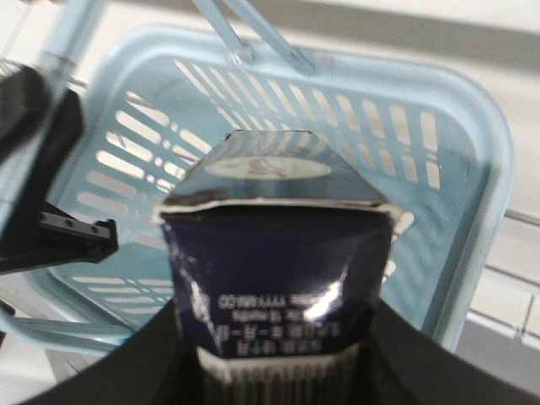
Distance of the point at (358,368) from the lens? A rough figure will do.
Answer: About 7cm.
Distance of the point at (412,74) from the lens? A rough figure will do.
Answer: About 21cm.
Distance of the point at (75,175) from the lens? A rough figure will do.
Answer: About 32cm.
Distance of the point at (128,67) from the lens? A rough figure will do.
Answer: About 31cm.
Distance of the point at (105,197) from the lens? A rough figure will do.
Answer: About 36cm.
